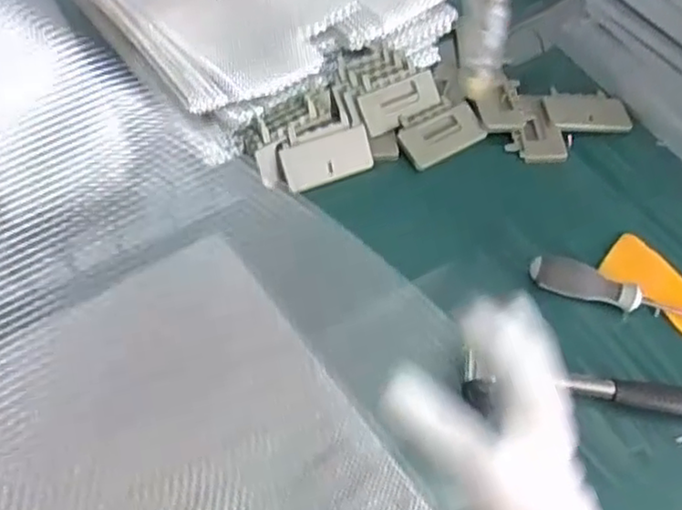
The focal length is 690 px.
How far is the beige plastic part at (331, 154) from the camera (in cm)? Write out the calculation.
Edges: (283, 173), (369, 145)
Real span ≈ 8.4 cm
Span in the image = √((369 - 283)² + (173 - 145)²) = 90 px
Distance = focal length · real span / span in the image = 690 · 8.4 / 90 = 64.4 cm
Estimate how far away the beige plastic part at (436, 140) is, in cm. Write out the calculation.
Edges: (404, 153), (476, 117)
Real span ≈ 7.7 cm
Span in the image = √((476 - 404)² + (153 - 117)²) = 80 px
Distance = focal length · real span / span in the image = 690 · 7.7 / 80 = 66.4 cm
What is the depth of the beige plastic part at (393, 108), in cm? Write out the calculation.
Edges: (363, 119), (438, 89)
Real span ≈ 7.8 cm
Span in the image = √((438 - 363)² + (119 - 89)²) = 81 px
Distance = focal length · real span / span in the image = 690 · 7.8 / 81 = 66.4 cm
